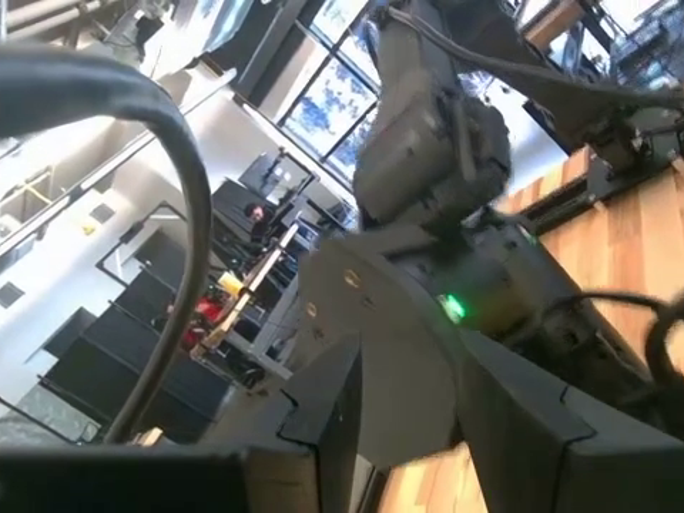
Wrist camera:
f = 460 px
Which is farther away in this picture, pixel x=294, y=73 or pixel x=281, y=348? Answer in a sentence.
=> Pixel x=294, y=73 is further.
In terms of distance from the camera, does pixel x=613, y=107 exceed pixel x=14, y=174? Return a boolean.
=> false
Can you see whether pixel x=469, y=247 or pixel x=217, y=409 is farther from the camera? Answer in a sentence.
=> I think pixel x=217, y=409.
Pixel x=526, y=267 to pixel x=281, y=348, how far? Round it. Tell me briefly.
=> roughly 12 ft
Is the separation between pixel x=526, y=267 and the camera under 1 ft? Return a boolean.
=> true
